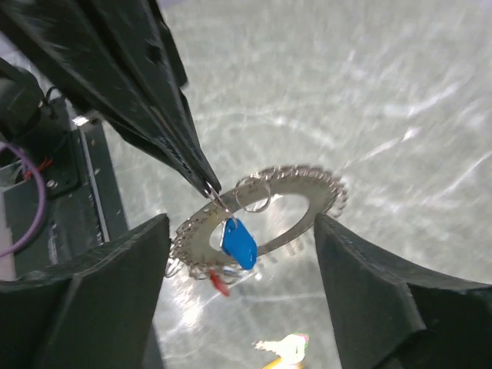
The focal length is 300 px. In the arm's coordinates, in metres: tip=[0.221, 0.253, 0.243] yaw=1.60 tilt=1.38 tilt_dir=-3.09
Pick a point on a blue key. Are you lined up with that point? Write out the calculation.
Blue key: pixel (240, 246)
Spot straight below the gripper: (255, 256)
Error right in the image ≈ -0.008 m
Error up in the image ≈ 0.004 m
Image right, in the arm's axes = (cos(yaw), sin(yaw)) = (cos(1.60), sin(1.60)) = (-0.029, 1.000)
Image up, in the arm's axes = (-sin(yaw), cos(yaw)) = (-1.000, -0.029)
Move = error right * image right + error up * image up = -0.008 * (-0.029, 1.000) + 0.004 * (-1.000, -0.029) = (-0.004, -0.008) m
Goal = tip + move = (0.221, 0.253) + (-0.004, -0.008) = (0.217, 0.245) m
Length of the move = sqrt((-0.004)^2 + (-0.008)^2) = 0.009 m
Lined up (within 0.02 m)? 0.009 < 0.02, so yes
